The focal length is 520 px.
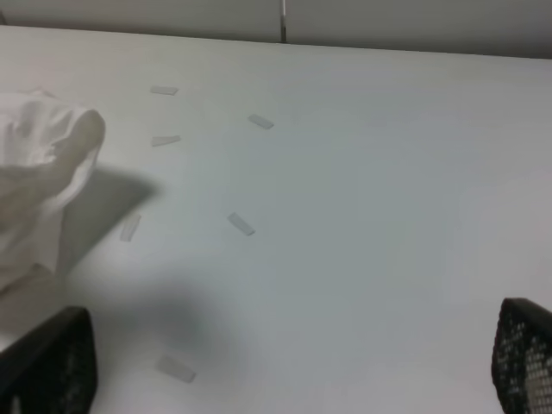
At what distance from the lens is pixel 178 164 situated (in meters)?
0.491

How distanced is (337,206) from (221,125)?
0.548 feet

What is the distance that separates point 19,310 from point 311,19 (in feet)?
1.513

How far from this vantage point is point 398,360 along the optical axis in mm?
350

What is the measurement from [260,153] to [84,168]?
18.8cm

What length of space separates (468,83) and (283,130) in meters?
0.228

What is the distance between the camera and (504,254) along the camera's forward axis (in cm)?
41.7

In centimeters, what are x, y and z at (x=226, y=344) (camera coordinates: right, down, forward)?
(-3.5, 9.3, 35.7)

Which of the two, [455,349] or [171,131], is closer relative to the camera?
[455,349]

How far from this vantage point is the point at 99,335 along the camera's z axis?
35.9cm

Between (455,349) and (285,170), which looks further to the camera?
(285,170)

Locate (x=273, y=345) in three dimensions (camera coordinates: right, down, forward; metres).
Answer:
(-0.003, 0.093, 0.357)

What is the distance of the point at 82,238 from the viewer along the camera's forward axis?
0.423m

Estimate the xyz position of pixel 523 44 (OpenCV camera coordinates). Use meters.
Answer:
(0.294, -0.196, 0.638)

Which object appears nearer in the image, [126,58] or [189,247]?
[189,247]

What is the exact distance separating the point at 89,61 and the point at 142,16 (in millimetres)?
96

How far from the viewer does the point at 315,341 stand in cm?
36.0

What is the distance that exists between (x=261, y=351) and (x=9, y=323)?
0.178 m

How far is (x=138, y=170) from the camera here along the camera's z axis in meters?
0.484

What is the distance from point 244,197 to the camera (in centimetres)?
45.8

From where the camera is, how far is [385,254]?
0.416 meters
